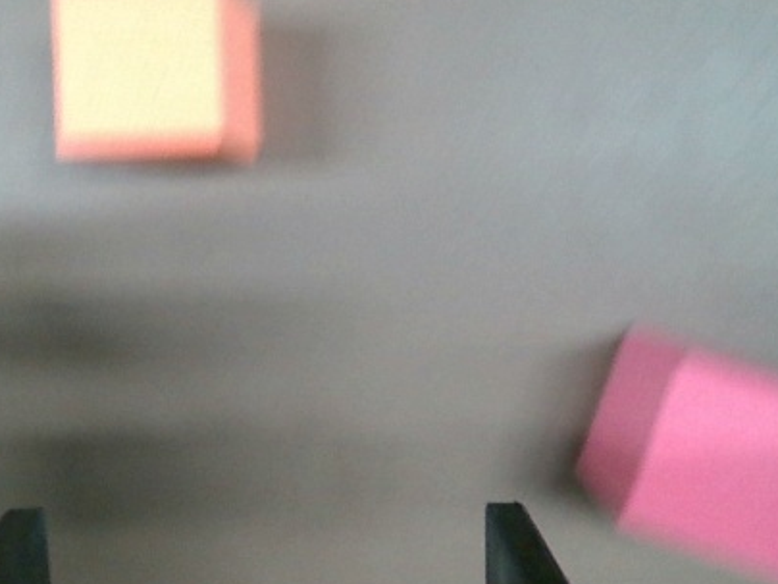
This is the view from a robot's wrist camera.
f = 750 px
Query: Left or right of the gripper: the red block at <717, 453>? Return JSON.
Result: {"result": "right"}
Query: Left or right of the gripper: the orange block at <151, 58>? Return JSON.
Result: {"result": "left"}
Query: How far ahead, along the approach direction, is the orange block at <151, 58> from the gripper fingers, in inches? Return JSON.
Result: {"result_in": 3.9}
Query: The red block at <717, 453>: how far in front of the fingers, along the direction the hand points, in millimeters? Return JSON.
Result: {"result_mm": 73}
